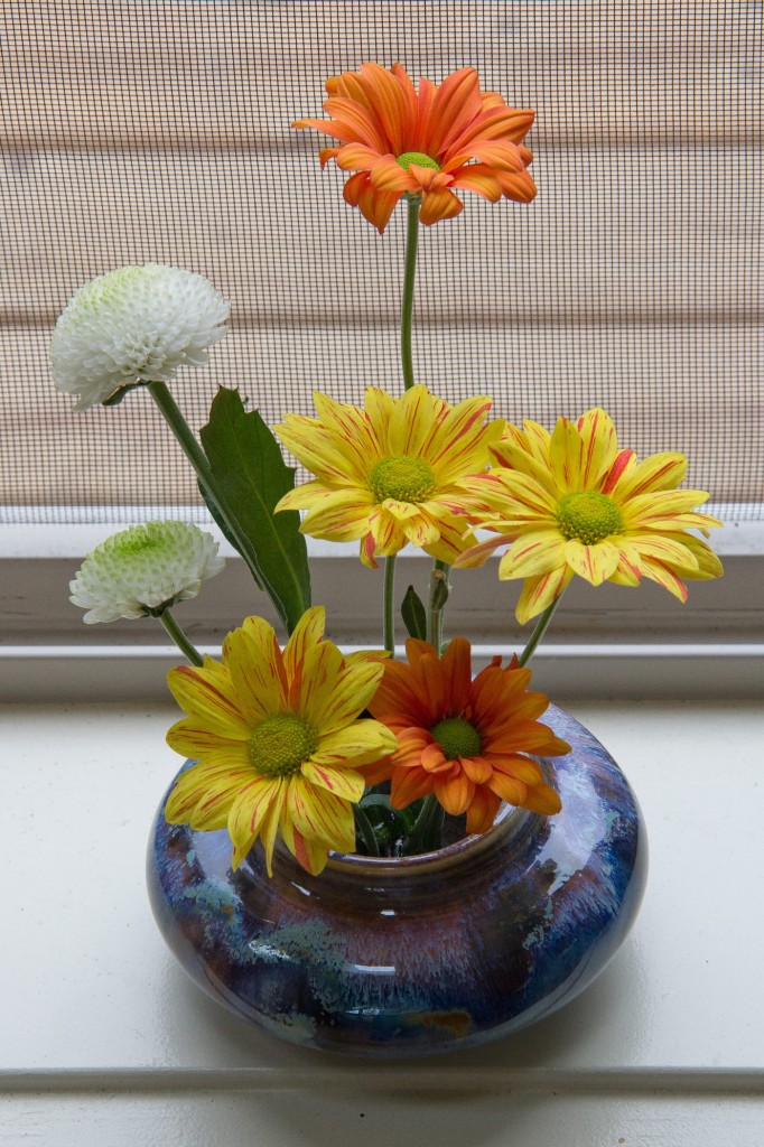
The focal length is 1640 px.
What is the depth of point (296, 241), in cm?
63.4
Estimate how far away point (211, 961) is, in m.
0.489
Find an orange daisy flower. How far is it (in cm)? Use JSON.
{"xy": [424, 141], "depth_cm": 43.5}
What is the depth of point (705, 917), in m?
0.579
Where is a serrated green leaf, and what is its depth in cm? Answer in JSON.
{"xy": [257, 502], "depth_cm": 46.9}
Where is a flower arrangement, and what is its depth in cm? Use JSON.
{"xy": [384, 499], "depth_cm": 42.4}
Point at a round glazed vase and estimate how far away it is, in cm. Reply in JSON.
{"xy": [413, 920], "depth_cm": 47.2}
